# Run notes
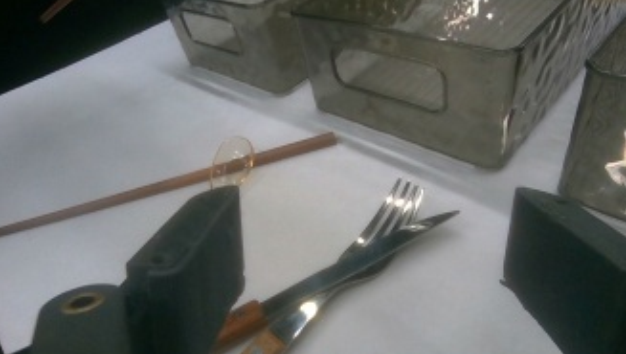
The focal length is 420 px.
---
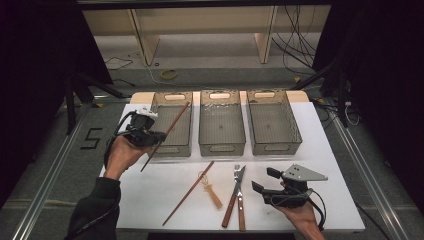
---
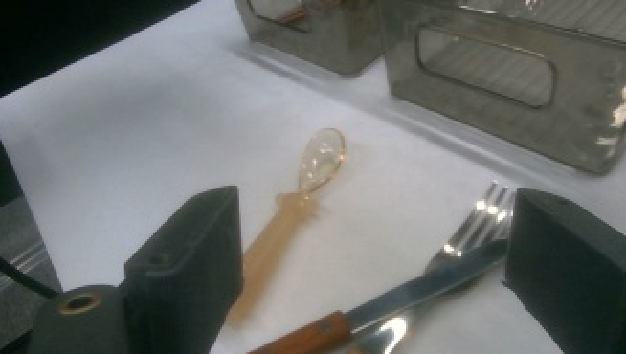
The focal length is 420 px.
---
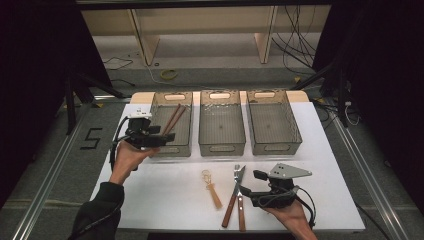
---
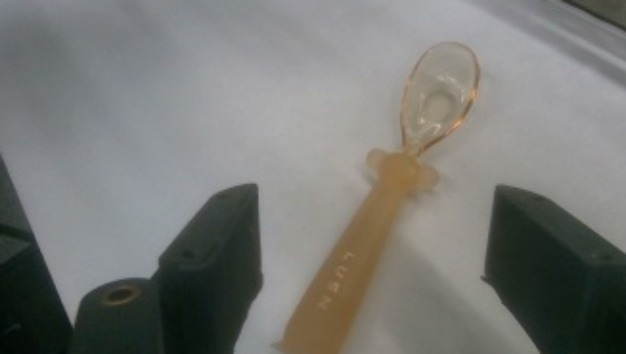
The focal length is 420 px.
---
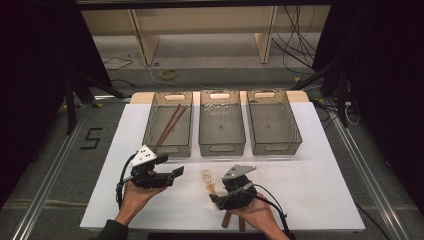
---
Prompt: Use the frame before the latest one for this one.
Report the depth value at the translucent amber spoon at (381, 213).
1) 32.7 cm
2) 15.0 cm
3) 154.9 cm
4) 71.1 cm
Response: 2

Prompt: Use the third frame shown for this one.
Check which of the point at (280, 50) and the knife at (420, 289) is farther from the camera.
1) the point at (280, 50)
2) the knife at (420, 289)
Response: 1

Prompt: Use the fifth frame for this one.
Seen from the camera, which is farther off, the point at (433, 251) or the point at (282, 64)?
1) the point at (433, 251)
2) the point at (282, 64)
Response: 2

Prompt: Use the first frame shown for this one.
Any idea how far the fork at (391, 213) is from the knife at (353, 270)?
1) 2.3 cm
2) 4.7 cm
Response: 2

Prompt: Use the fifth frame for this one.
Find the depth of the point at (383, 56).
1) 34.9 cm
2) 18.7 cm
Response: 2

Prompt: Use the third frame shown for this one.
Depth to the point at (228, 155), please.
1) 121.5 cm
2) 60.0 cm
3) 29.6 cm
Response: 3

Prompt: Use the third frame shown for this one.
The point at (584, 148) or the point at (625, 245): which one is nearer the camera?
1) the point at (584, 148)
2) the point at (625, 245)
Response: 2

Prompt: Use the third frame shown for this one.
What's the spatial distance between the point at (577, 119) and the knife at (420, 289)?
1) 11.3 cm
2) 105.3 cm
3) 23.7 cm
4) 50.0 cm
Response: 1

